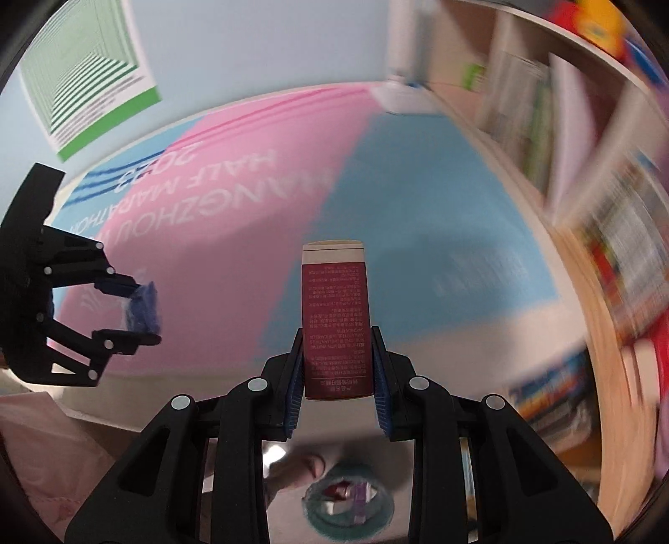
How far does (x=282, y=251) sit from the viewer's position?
0.27 meters

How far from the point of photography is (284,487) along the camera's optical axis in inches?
6.35

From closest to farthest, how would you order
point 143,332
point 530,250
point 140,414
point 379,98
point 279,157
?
point 143,332 → point 140,414 → point 530,250 → point 279,157 → point 379,98

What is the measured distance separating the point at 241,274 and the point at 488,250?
0.28 m

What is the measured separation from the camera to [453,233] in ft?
0.89

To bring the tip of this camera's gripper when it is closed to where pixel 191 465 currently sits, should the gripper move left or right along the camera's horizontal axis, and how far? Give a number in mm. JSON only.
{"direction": "left", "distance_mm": 39}

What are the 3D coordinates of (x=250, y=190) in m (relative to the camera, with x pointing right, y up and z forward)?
(-0.117, 0.111, 0.317)

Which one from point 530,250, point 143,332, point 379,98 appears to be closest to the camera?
point 143,332

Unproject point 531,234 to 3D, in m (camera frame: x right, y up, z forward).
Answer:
(0.260, 0.052, 0.269)

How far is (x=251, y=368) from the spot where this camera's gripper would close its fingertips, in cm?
12.4

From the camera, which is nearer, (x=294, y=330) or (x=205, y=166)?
(x=294, y=330)

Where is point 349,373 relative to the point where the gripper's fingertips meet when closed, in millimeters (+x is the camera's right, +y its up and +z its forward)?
(3, 0, -39)

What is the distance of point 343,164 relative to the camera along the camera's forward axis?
332 millimetres

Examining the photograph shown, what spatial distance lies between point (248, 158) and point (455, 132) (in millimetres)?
361

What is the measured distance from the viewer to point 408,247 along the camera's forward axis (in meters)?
0.26

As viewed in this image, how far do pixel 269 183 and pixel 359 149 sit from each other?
0.14 meters

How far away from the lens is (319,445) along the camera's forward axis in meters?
0.18

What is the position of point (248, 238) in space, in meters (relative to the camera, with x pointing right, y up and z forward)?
(-0.101, 0.040, 0.278)

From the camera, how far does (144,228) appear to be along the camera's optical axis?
0.30 metres

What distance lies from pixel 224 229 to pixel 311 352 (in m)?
0.24

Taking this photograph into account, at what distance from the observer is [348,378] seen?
90 mm

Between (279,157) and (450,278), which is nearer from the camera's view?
(450,278)

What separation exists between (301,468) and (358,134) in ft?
1.45

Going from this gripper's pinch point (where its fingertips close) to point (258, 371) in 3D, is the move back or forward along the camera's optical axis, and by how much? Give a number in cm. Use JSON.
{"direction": "forward", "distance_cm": 8.1}

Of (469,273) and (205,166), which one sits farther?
(205,166)

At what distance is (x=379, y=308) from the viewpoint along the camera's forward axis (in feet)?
0.77

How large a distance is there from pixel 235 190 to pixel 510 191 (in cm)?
39.9
